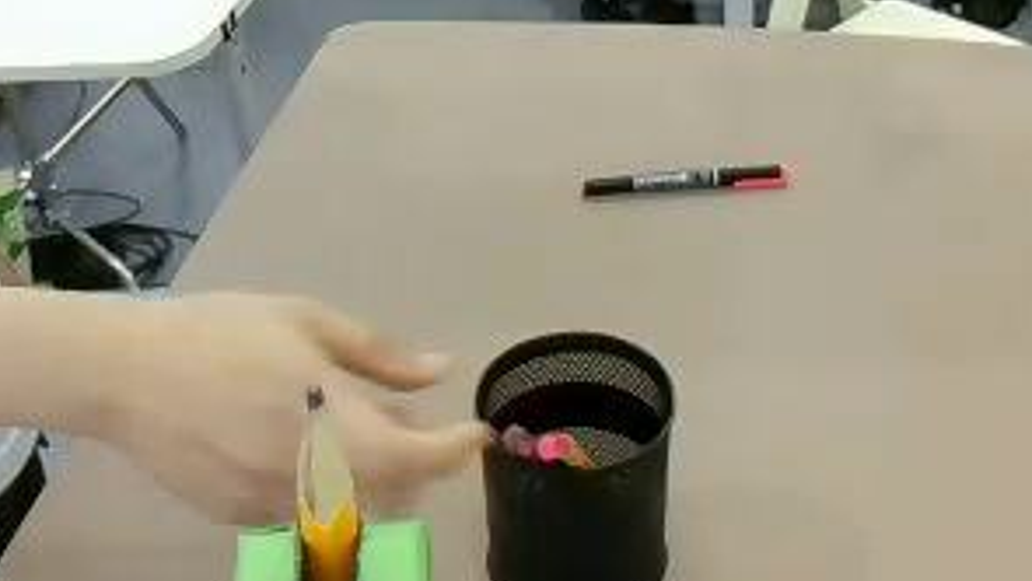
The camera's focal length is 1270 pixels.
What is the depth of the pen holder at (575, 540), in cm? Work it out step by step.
Actual size ≈ 7.4 cm
Edges: (484, 479), (666, 479)
Apparent size = 666 - 484 = 182 px
Depth = focal length × actual size / apparent size = 1270 × 7.4 / 182 = 51.6 cm
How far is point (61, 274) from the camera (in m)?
2.288
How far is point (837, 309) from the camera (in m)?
0.676
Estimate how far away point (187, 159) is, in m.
2.672
